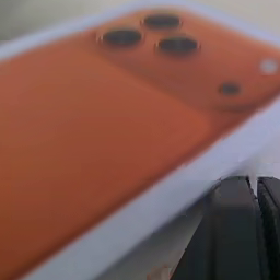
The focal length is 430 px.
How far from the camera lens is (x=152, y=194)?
0.094 m

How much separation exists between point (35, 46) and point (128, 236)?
8.2cm

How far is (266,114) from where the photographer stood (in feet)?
0.372

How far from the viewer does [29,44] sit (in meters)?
0.148

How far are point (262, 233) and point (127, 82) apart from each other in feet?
0.230

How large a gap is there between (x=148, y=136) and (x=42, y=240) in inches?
1.41

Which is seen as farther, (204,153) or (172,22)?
(172,22)

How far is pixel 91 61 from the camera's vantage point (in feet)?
0.452

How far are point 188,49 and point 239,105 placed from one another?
34 millimetres

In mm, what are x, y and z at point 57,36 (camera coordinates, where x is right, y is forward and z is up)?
(-27, 151, 34)

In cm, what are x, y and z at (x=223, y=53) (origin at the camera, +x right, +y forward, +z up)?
(2.7, 13.8, 2.8)

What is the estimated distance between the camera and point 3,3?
0.230 meters

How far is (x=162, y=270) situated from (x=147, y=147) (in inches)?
1.14

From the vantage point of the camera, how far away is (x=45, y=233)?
88 mm

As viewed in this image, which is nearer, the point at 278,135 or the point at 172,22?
the point at 278,135

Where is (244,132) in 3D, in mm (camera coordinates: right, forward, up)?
(27, 108, 2)

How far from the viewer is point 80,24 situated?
157mm

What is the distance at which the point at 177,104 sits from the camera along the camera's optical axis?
11.8cm

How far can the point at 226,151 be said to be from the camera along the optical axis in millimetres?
103

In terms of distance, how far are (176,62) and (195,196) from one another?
53mm
